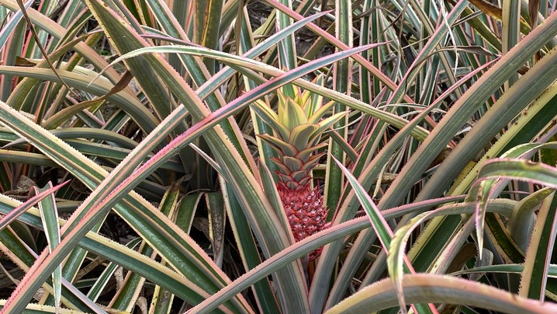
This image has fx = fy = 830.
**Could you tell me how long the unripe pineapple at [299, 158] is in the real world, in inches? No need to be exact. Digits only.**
6

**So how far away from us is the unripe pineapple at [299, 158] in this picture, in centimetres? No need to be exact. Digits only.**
78

